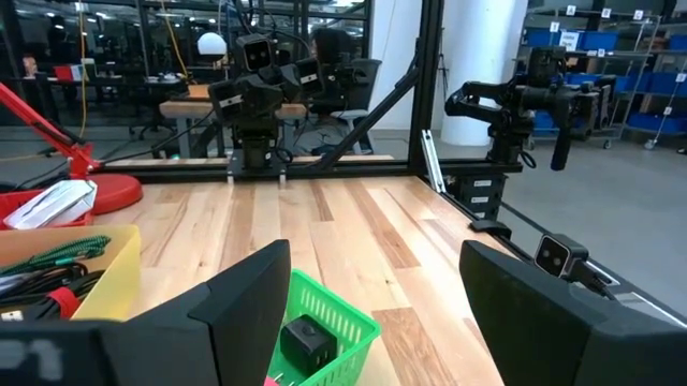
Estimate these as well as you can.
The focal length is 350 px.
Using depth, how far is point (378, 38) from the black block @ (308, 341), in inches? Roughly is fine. approx 169 inches
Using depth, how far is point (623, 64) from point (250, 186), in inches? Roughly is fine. approx 220 inches
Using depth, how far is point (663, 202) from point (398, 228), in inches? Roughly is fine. approx 142 inches
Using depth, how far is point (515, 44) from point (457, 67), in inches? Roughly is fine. approx 31 inches
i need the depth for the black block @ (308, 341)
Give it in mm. Somewhere near 277 millimeters.
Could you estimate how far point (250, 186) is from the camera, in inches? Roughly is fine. It's about 28 inches away.
